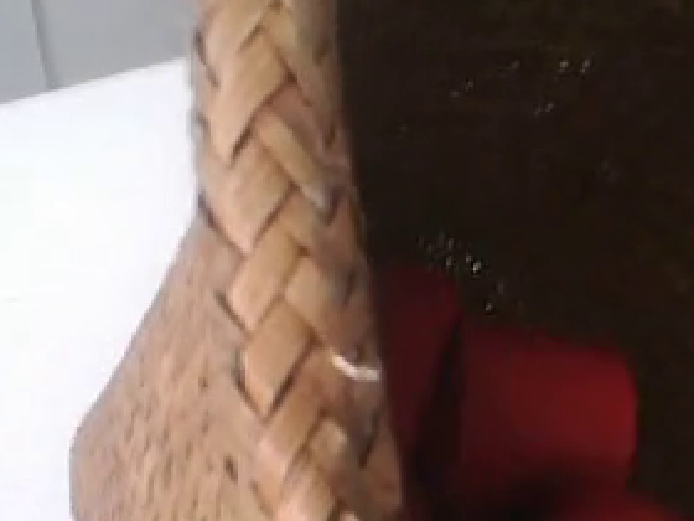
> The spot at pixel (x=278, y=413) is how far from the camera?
Its depth is about 0.093 m.
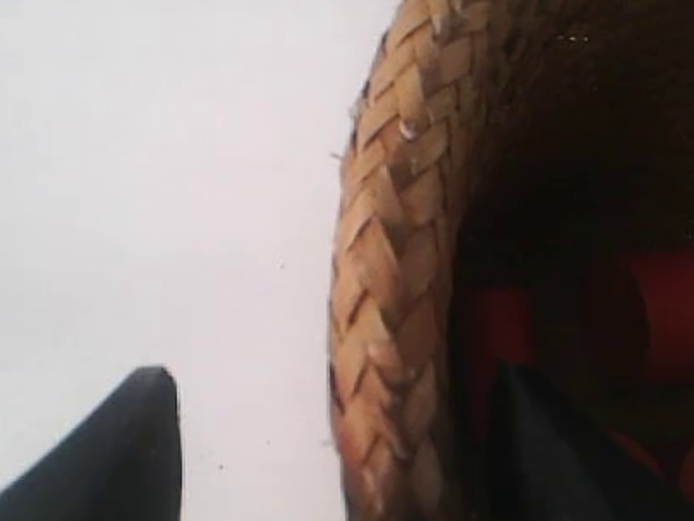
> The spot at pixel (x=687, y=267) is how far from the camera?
Its depth is about 0.313 m.
